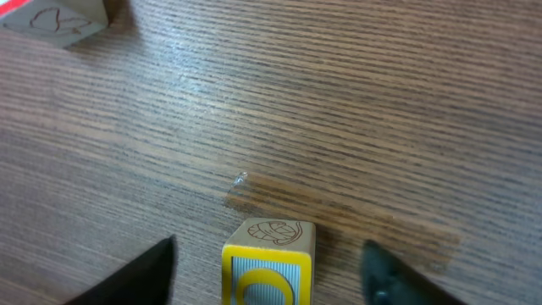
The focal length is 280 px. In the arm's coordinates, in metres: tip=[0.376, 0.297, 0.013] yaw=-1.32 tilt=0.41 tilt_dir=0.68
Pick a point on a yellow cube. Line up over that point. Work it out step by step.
Yellow cube: at (268, 250)
Where the gripper would land: (267, 252)
Error right in the picture ≈ 0.001 m
Error up in the picture ≈ 0.005 m
Picture right, in the arm's axes = (cos(yaw), sin(yaw)) = (cos(-1.32), sin(-1.32)) = (0.248, -0.969)
Picture up, in the arm's axes = (-sin(yaw), cos(yaw)) = (0.969, 0.248)
Move = error right · picture right + error up · picture up = 0.001 · (0.248, -0.969) + 0.005 · (0.969, 0.248) = (0.005, 0.000) m
New position = tip + move = (0.376, 0.297) + (0.005, 0.000) = (0.381, 0.297) m
Length of the move = √(0.005² + 0.000²) = 0.005 m
Lined up to begin with (within 0.02 m)? 0.005 < 0.02, so yes
